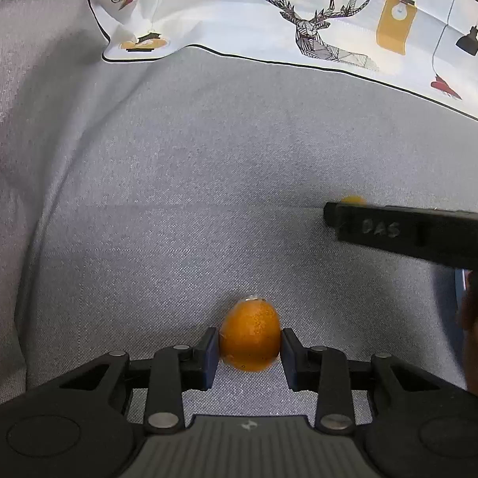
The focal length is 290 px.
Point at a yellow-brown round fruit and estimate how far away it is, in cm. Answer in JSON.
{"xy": [251, 330], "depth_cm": 13.9}
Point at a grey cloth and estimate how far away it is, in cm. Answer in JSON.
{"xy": [115, 203], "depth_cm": 19.4}
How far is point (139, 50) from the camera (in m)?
0.259
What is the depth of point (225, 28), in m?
0.288
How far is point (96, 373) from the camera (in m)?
0.080
